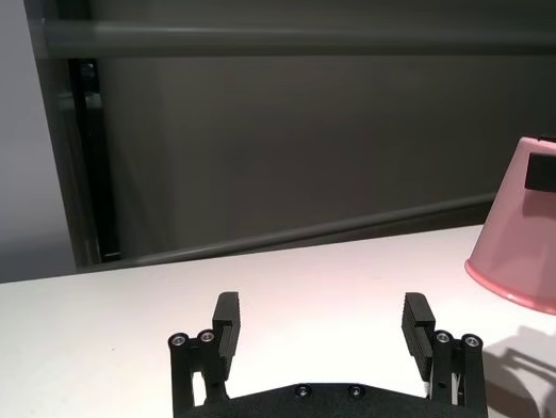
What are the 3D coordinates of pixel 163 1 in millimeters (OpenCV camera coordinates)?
(-206, -372, 742)

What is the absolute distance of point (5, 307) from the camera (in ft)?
1.249

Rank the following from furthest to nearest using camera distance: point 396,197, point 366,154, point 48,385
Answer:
point 396,197, point 366,154, point 48,385

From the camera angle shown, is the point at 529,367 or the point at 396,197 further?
the point at 396,197

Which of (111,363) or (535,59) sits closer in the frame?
(111,363)

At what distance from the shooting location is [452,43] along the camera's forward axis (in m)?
0.729

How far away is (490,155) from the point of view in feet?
3.805

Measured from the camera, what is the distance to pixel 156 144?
2.701 ft

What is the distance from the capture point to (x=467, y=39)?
74.0 centimetres

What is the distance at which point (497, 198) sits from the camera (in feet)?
0.780

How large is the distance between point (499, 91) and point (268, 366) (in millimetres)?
1080

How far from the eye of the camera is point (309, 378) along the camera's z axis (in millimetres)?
296

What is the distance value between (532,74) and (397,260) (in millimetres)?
978

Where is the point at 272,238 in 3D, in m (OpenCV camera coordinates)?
(-0.010, 0.053, 0.771)

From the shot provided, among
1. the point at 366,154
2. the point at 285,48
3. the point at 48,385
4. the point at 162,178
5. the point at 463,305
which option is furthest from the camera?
the point at 366,154

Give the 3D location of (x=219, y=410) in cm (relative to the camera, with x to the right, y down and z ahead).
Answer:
(-1.4, 4.9, 10.4)

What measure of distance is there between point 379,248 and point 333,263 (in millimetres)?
66

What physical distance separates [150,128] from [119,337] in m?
0.548

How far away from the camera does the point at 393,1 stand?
2.930ft

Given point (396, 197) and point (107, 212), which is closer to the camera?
point (107, 212)

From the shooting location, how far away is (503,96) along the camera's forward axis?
1101 millimetres

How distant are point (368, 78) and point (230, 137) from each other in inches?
13.52

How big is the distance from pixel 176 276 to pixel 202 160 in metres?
0.469
